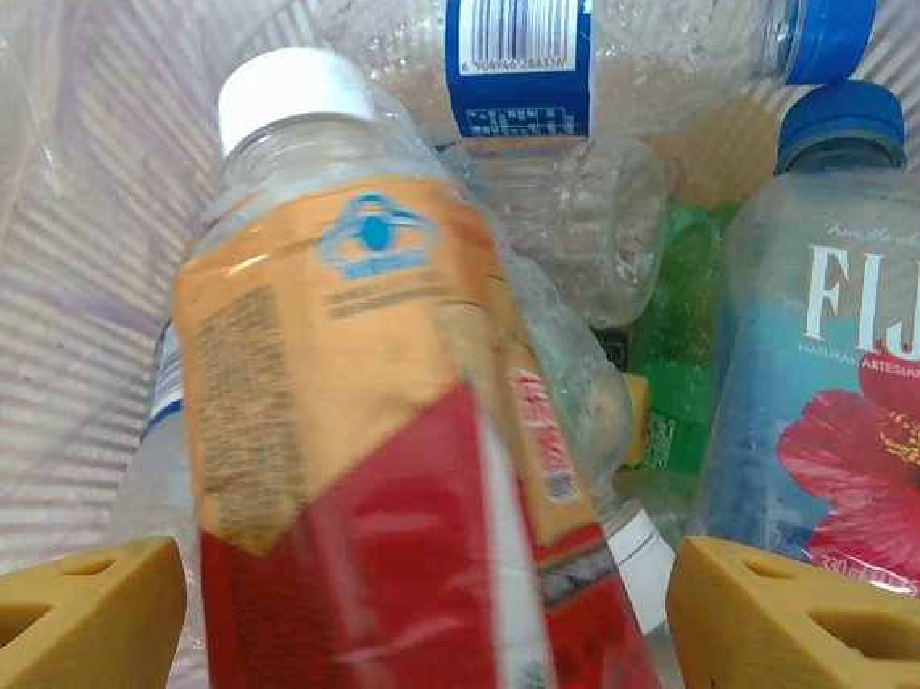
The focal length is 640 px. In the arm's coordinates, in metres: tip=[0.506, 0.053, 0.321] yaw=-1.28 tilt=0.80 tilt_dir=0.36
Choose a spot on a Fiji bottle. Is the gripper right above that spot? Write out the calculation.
Fiji bottle: at (845, 374)
Spot straight below the gripper: (426, 566)
Error right in the image ≈ 0.088 m
Error up in the image ≈ 0.039 m
Image right, in the arm's axes = (cos(yaw), sin(yaw)) = (cos(-1.28), sin(-1.28)) = (0.287, -0.958)
Image up, in the arm's axes = (-sin(yaw), cos(yaw)) = (0.958, 0.287)
Move = error right · image right + error up · image up = 0.088 · (0.287, -0.958) + 0.039 · (0.958, 0.287) = (0.063, -0.073) m
New position = tip + move = (0.506, 0.053) + (0.063, -0.073) = (0.569, -0.020) m
Length of the move = √(0.063² + (-0.073)²) = 0.096 m
Lined up (within 0.02 m)? 0.096 ≥ 0.02, so no
